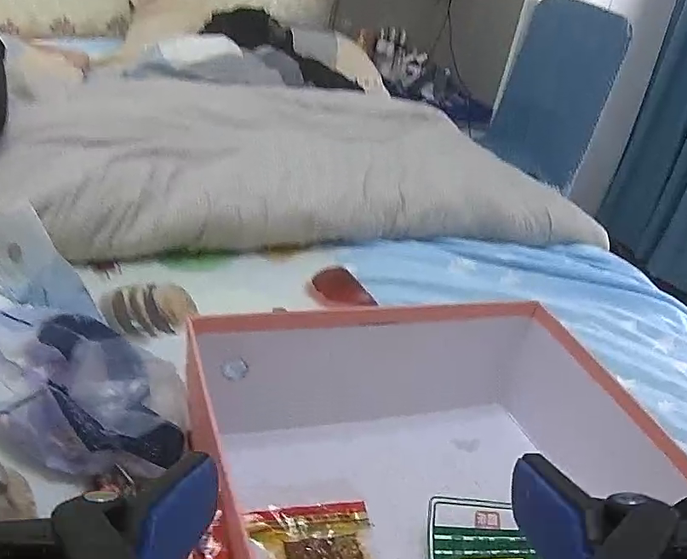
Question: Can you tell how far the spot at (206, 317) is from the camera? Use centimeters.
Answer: 43.6 cm.

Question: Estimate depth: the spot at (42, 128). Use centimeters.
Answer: 72.0 cm.

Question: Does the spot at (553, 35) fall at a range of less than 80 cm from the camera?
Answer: No.

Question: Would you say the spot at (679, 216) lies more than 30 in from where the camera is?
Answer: Yes.

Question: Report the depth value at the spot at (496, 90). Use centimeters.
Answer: 188.9 cm.

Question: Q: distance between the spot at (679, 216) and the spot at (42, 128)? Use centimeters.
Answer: 211.4 cm.

